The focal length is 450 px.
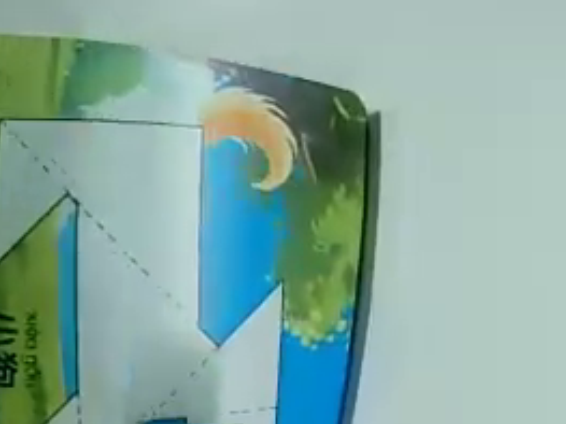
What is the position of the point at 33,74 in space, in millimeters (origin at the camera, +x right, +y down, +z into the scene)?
(-75, -45, 121)

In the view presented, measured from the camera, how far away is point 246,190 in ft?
0.482

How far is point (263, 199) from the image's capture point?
0.149m

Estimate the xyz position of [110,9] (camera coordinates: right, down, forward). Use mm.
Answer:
(-60, -78, 150)

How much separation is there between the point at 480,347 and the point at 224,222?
168 millimetres

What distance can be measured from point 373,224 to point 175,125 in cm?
7.8

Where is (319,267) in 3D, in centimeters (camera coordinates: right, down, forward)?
(1.3, 1.9, 15.6)

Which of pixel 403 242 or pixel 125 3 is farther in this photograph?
pixel 403 242

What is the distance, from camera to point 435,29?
21.8cm

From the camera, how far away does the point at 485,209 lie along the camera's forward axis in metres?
0.227

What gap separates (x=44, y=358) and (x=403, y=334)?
0.153 metres

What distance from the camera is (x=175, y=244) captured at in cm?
13.6

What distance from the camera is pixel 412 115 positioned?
206 mm

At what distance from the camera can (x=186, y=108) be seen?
141 millimetres

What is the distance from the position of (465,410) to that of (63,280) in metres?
0.216

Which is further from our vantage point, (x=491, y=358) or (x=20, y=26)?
(x=491, y=358)

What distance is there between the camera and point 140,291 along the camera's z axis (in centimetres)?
13.1

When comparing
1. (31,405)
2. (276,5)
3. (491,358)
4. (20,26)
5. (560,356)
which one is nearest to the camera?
(31,405)

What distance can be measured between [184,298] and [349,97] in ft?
0.311

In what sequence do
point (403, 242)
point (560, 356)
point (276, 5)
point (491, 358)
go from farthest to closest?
point (560, 356), point (491, 358), point (403, 242), point (276, 5)

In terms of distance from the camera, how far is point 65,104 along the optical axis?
0.125 m

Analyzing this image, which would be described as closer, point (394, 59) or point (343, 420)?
point (343, 420)
